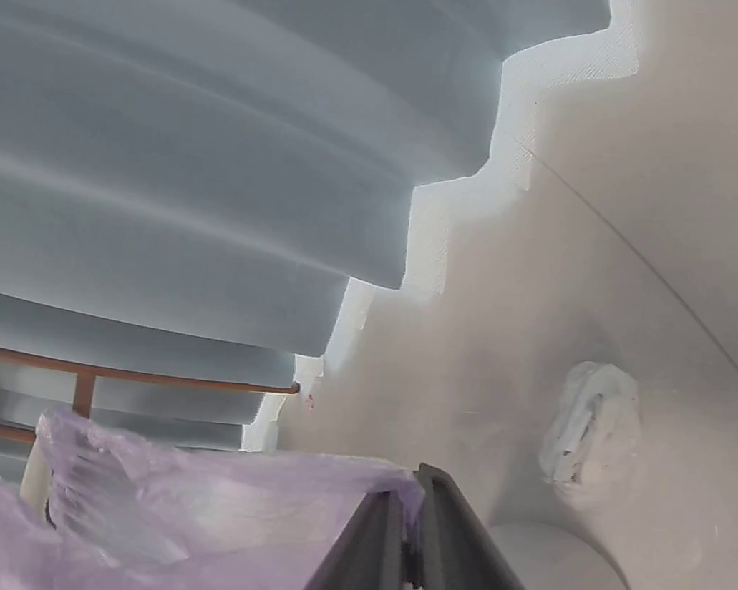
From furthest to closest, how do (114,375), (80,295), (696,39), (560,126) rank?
(114,375)
(80,295)
(560,126)
(696,39)

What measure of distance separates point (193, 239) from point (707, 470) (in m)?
0.59

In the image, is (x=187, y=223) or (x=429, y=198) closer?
(x=187, y=223)

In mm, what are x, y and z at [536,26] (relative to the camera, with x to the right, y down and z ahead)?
(166, -282, 310)

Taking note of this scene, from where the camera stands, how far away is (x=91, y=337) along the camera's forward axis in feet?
1.71

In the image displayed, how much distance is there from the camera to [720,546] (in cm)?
14.8

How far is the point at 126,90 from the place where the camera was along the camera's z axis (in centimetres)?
30.6

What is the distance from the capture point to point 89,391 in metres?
0.52

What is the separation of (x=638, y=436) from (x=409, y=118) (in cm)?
32.0

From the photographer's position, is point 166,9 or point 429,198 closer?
point 166,9

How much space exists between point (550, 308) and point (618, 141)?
0.556ft

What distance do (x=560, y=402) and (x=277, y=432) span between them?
66.8 cm

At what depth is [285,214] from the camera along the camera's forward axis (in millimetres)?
386

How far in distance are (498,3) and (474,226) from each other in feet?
0.81

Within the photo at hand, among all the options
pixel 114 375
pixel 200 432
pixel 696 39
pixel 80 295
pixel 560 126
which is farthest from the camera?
pixel 200 432

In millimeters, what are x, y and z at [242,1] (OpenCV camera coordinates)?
(-100, -214, 227)

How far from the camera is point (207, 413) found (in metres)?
0.78

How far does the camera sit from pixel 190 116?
0.34m

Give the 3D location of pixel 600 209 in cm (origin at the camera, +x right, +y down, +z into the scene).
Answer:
(20.3, -7.7, 28.7)

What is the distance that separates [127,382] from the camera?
0.65m

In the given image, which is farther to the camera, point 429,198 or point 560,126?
point 429,198

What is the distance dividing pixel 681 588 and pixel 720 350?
0.571ft

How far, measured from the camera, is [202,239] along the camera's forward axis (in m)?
0.49
